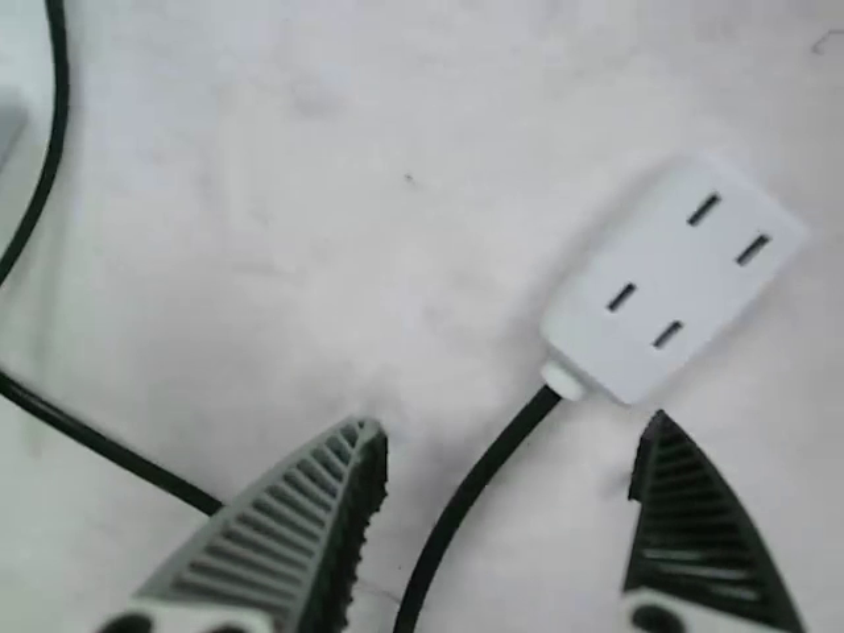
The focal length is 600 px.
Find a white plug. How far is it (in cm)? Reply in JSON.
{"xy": [704, 240], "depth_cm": 13.0}
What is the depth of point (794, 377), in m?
0.14
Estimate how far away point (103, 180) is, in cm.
14.7
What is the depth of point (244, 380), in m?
0.16
